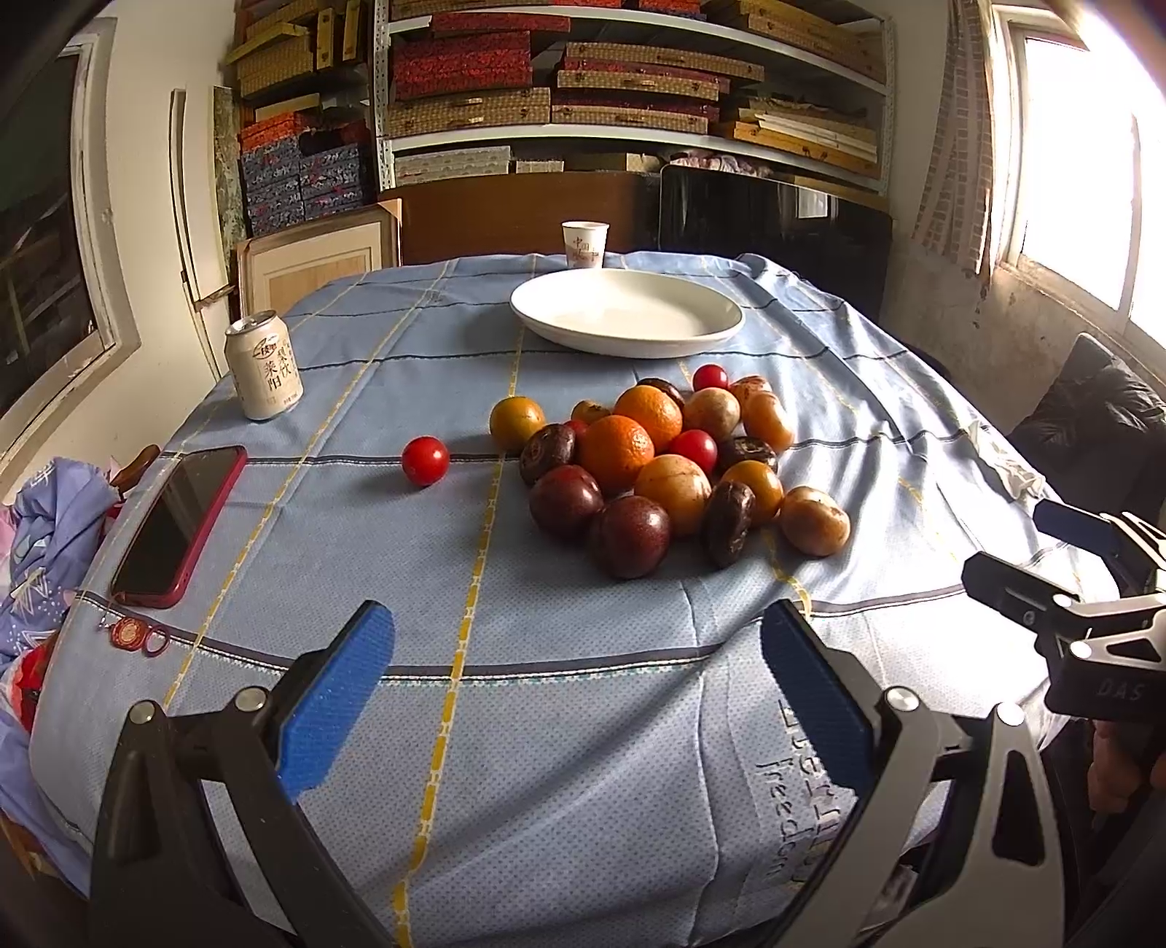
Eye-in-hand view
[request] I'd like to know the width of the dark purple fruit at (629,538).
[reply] 41mm.
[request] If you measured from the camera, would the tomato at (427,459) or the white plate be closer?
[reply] The tomato.
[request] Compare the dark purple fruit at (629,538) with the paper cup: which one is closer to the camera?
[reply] The dark purple fruit.
